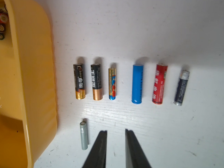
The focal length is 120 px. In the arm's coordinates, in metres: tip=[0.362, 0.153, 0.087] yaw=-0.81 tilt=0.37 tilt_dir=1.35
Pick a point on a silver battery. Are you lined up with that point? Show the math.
Silver battery: at (83, 135)
Spot straight below the gripper: (125, 99)
Error right in the picture: about -0.064 m
Error up in the picture: about -0.058 m
Picture right, in the arm's axes = (cos(yaw), sin(yaw)) = (cos(-0.81), sin(-0.81)) = (0.689, -0.724)
Picture up, in the arm's axes = (-sin(yaw), cos(yaw)) = (0.724, 0.689)
Move = error right * picture right + error up * picture up = -0.064 * (0.689, -0.724) + (-0.058) * (0.724, 0.689) = (-0.086, 0.006) m
New position = tip + move = (0.362, 0.153) + (-0.086, 0.006) = (0.276, 0.159) m
Length of the move = sqrt((-0.086)^2 + 0.006^2) = 0.086 m
Lined up (within 0.02 m)? 0.086 >= 0.02, so no
